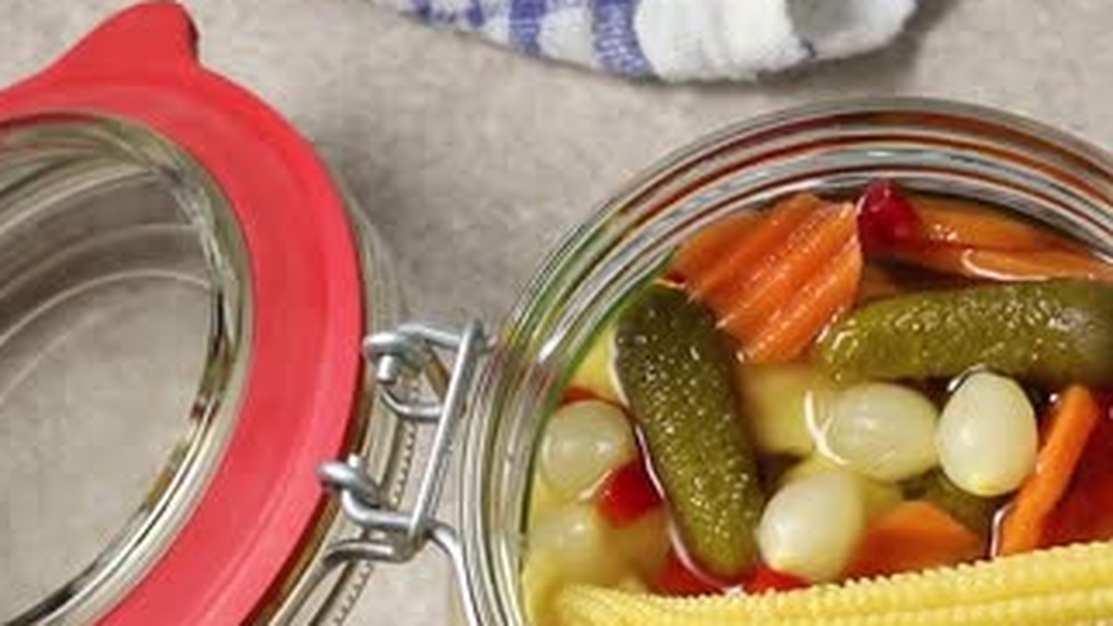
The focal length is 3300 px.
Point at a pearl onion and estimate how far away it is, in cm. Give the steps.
Location: (986, 434)
Edges: (983, 371), (986, 492)
Size in pixels = √((986 − 983)² + (492 − 371)²) = 121 px
Actual size ≈ 1.5 cm
Depth = focal length × actual size ÷ size in pixels = 3300 × 1.5 ÷ 121 = 40.9 cm
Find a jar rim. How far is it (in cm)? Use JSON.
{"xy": [820, 164], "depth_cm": 43.7}
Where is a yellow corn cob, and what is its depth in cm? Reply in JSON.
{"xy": [934, 620], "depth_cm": 39.7}
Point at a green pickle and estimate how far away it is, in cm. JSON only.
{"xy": [997, 333], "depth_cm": 41.9}
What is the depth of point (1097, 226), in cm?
43.4
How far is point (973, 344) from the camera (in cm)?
42.0
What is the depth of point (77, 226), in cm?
51.7
